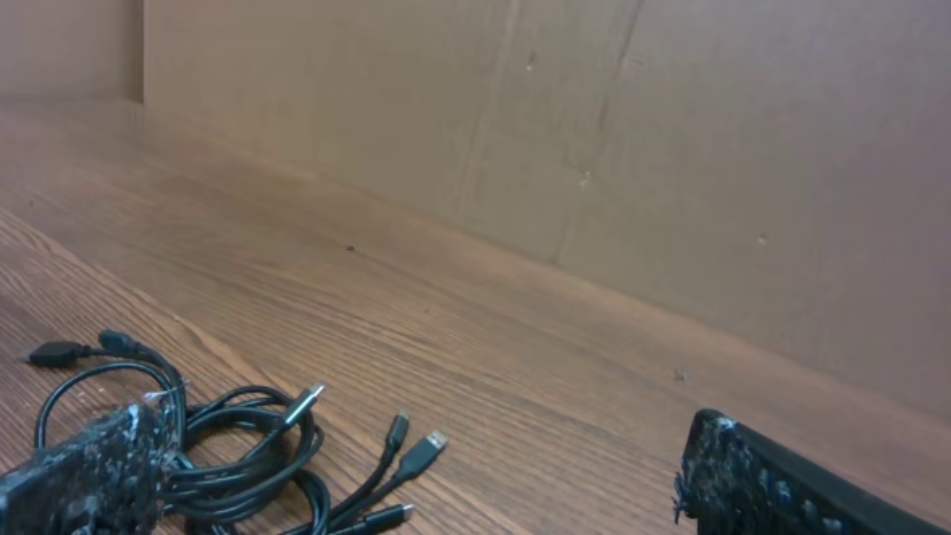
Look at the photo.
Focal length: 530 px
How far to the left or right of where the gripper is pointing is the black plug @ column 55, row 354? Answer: Roughly 25.5 cm left for the black plug @ column 55, row 354.
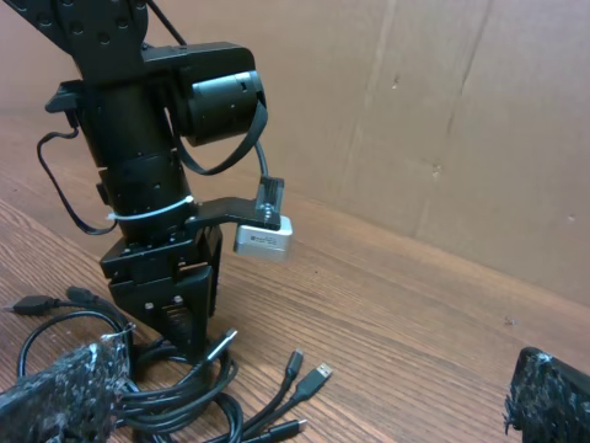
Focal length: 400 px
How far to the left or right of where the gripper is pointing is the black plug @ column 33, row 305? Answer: Roughly 25.4 cm left for the black plug @ column 33, row 305.
